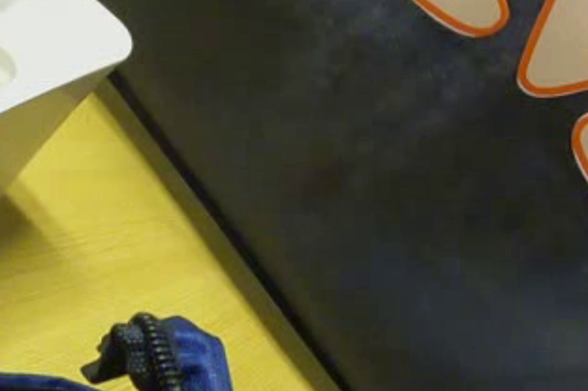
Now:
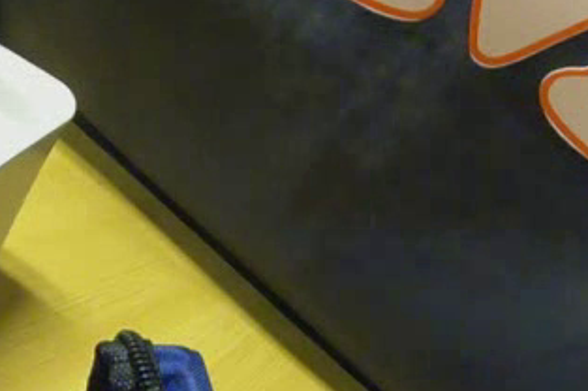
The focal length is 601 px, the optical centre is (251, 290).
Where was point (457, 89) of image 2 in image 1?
[495, 110]
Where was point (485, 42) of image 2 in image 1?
[534, 71]
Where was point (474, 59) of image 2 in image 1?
[519, 85]
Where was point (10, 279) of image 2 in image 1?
[16, 207]
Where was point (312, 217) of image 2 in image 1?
[322, 204]
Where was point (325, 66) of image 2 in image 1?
[373, 62]
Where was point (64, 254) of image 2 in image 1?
[71, 193]
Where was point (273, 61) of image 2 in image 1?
[323, 46]
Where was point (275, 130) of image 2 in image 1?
[307, 114]
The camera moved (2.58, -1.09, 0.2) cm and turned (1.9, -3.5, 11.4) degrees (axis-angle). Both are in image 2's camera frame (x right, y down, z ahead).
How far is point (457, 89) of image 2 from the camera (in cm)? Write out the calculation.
In image 1: (495, 110)
Lens distortion: too large to triangulate
Depth ≈ 42.0 cm
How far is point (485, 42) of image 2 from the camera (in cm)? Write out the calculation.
In image 1: (534, 71)
Lens distortion: too large to triangulate
Depth ≈ 38.6 cm
